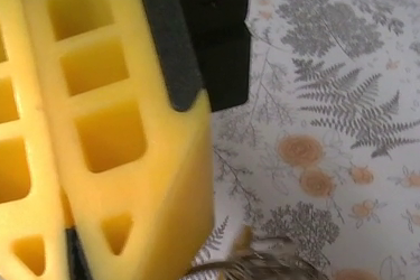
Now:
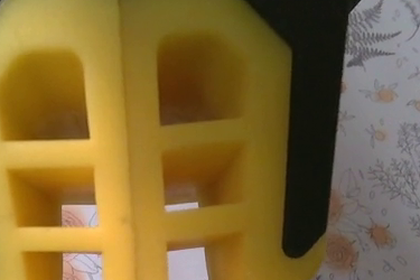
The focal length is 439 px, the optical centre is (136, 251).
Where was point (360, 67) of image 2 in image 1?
[385, 156]
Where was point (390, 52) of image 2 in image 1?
[414, 139]
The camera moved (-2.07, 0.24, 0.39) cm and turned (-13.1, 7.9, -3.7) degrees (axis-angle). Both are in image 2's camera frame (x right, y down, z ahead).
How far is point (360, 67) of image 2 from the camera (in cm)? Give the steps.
Same point in image 1: (385, 156)
Lens distortion: small
Corrected for the turn = (385, 156) rotated by (13.1, -7.9, 3.7) degrees = (334, 69)
Parallax in x = 334 - 360 = -26 px
Pixels from centre = 334 - 136 = 198 px
Depth = (focal length * move right - pixels from centre * move ahead) / parallax = (439 * (-2.07) - 198 * 0.39) / (-26) = (-908.73 - 77.22) / (-26) = -985.95 / (-26) = 37.9 cm
